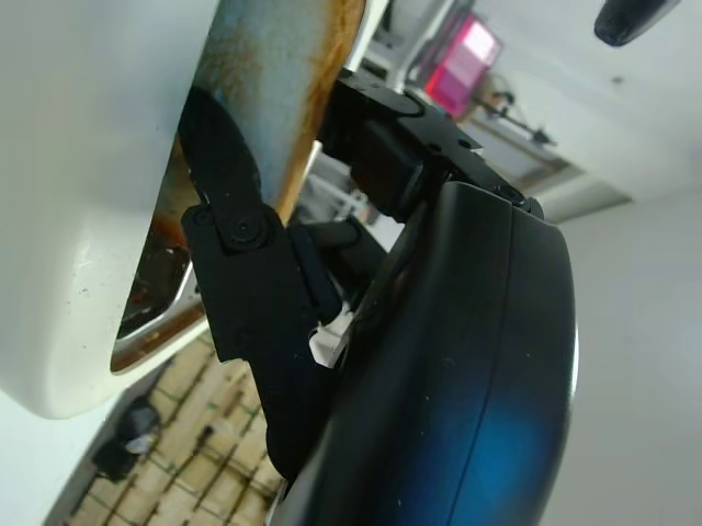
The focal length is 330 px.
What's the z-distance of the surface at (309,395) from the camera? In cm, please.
around 6.7 cm
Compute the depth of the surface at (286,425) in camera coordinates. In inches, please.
around 2.6 in
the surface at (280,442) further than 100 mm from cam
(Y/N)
N
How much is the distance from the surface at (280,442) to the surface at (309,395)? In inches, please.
around 0.4 in
